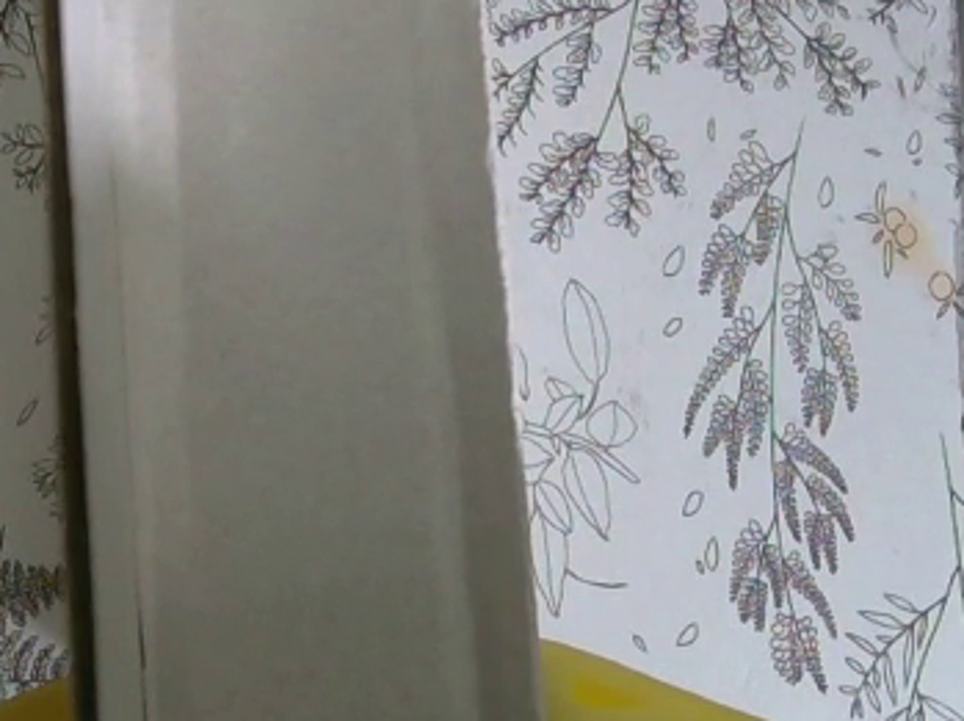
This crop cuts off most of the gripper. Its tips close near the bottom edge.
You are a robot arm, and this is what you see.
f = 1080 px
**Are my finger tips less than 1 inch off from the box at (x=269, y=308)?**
No.

